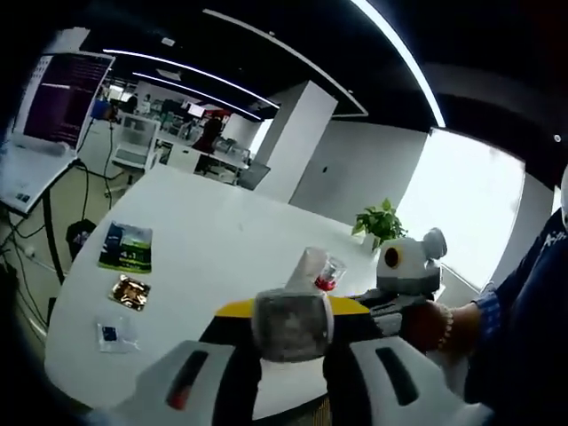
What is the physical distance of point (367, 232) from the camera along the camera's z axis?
119.6cm

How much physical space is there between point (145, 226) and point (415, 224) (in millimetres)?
2711

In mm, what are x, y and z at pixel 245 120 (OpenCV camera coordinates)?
(-1262, -2804, 5063)

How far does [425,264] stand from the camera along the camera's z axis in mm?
150

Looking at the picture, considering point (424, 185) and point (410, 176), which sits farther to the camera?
point (410, 176)

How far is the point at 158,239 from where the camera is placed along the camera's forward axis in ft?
1.22

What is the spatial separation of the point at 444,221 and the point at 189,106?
594.8cm

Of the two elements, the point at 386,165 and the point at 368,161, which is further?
the point at 368,161

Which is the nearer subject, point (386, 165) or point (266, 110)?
point (386, 165)

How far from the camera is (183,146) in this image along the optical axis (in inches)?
79.14

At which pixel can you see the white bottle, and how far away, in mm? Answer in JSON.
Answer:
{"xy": [291, 327], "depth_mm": 66}

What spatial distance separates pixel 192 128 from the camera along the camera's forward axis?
8.757 feet

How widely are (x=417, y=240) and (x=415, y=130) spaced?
10.642ft

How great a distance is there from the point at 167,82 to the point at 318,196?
5.68 m

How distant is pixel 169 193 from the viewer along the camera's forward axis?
62.6cm

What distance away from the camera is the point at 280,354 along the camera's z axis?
0.210ft

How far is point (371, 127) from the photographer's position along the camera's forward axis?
3.10m

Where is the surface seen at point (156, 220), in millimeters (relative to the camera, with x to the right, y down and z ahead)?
(-366, 20, 433)
